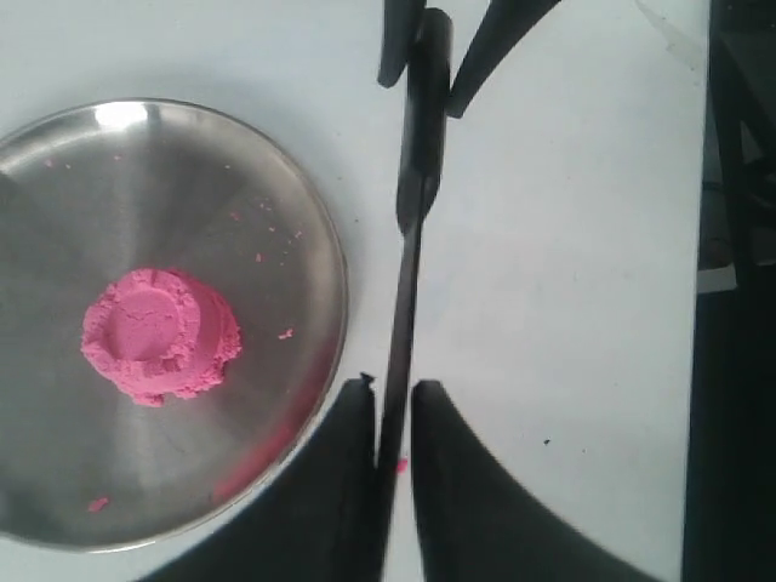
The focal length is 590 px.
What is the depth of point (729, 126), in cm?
48.1
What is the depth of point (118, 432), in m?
0.337
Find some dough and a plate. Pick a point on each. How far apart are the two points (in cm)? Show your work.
Dough: at (157, 332), depth ≈ 32.2 cm
Plate: at (72, 181), depth ≈ 38.3 cm
Offset across the image ≈ 11.8 cm
Depth offset = 38.3 - 32.2 = 6.1 cm
Distance = √(offset across the image² + depth offset²) = √(11.8² + 6.1²) = 13.3 cm
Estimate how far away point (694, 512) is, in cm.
33.7
